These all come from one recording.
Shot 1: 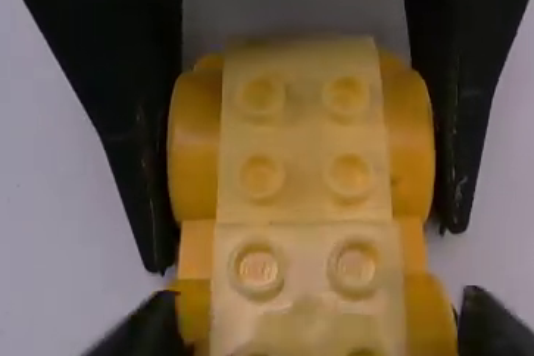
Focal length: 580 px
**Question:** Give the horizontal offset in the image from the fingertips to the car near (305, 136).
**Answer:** Left 0.3cm

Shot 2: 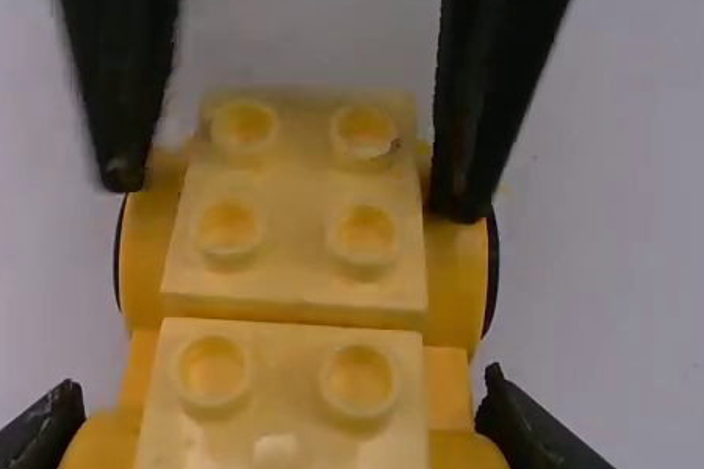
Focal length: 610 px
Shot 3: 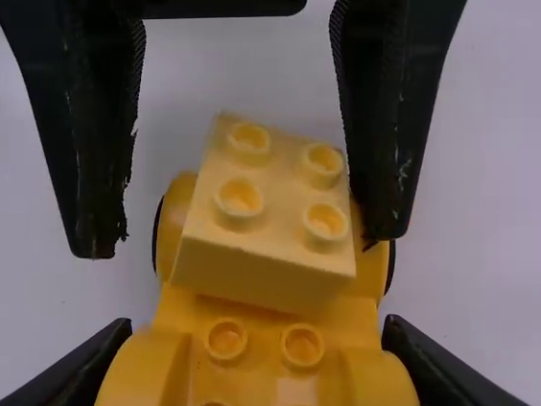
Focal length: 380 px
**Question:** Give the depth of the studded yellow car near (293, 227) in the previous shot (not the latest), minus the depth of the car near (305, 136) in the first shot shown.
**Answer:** -2.6cm

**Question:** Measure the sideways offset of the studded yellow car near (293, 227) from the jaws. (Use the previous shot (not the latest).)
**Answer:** Right 0.3cm

